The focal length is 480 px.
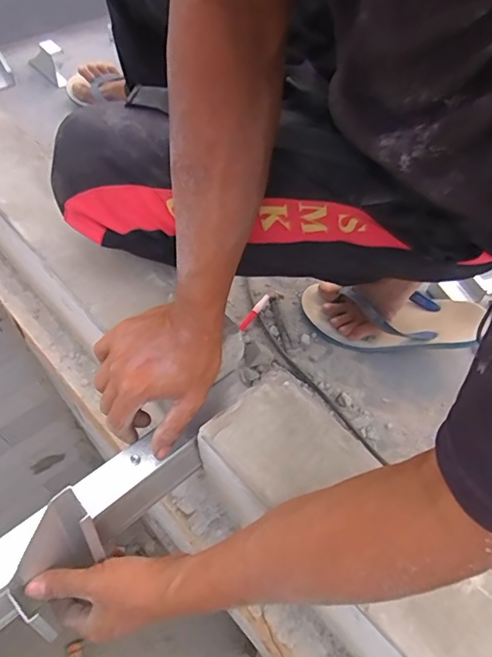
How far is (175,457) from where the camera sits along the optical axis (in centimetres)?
48.1

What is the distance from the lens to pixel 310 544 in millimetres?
307

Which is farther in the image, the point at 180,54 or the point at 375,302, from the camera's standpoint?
the point at 375,302

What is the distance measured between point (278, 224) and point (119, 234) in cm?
15.4

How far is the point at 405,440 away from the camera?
65.8 centimetres

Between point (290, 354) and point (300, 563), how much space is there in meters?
0.431

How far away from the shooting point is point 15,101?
3.499 ft

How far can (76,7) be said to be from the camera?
121.5 centimetres

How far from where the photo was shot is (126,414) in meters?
0.431

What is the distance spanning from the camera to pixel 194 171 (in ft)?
1.207

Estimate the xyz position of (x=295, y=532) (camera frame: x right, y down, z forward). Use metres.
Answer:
(0.033, 0.136, 0.321)

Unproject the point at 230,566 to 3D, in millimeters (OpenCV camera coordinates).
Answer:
(-12, 177, 357)

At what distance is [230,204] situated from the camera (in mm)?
379

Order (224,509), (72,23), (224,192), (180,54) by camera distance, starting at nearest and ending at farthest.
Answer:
1. (180,54)
2. (224,192)
3. (224,509)
4. (72,23)

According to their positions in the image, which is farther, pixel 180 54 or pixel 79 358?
pixel 79 358

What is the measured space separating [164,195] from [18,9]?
108.7 centimetres

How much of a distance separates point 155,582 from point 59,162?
384 millimetres

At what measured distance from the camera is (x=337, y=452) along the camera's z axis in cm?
42.3

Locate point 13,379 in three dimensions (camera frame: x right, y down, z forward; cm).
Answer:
(-94.4, 20.6, 194.9)

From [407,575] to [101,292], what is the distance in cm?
38.4

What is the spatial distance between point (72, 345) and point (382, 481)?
1.771 feet

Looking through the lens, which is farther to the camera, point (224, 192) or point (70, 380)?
point (70, 380)

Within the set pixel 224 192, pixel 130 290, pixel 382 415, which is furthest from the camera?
pixel 382 415
